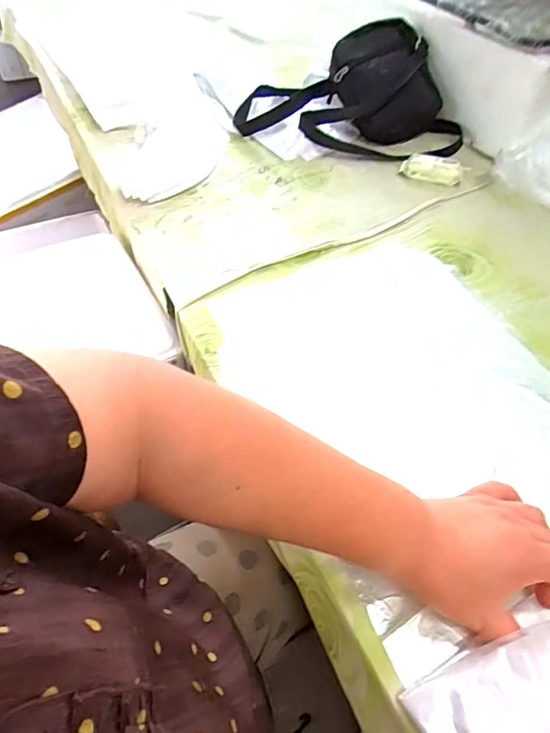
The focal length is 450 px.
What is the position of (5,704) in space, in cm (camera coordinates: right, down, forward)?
(-8.7, 10.9, 14.6)

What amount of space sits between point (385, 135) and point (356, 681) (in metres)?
0.754

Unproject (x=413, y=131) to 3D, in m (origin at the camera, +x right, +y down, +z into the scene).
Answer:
(0.234, -0.395, 0.759)

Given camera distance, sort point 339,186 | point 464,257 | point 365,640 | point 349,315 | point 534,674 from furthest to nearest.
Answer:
point 339,186, point 464,257, point 349,315, point 365,640, point 534,674

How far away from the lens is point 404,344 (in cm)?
51.2

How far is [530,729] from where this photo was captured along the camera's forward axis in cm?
27.0

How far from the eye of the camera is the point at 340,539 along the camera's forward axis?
29.7 cm

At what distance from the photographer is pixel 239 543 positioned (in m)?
0.461

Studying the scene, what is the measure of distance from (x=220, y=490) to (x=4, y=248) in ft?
4.368

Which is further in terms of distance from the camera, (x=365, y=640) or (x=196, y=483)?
(x=365, y=640)

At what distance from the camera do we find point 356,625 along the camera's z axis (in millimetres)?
337

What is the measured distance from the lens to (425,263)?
22.75 inches

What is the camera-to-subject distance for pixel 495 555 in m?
0.301

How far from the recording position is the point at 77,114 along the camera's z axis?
0.840 metres

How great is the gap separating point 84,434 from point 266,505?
119 millimetres

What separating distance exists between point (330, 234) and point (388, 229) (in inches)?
3.12

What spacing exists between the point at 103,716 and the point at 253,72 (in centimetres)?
108.2

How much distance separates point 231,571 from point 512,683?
0.252 m

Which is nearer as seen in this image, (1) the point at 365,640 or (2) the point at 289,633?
(1) the point at 365,640

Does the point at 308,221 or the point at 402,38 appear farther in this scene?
the point at 402,38

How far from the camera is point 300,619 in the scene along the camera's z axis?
0.466m

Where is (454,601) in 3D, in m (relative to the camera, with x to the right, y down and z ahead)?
(0.121, 0.158, 0.303)

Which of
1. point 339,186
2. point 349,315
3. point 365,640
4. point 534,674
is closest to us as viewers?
point 534,674
